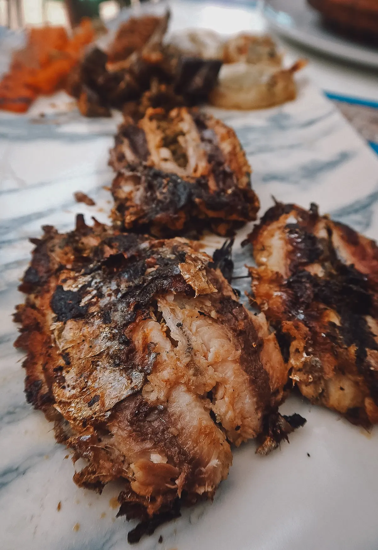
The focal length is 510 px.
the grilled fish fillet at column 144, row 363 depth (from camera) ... 5 inches.
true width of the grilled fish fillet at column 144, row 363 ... 3 inches.
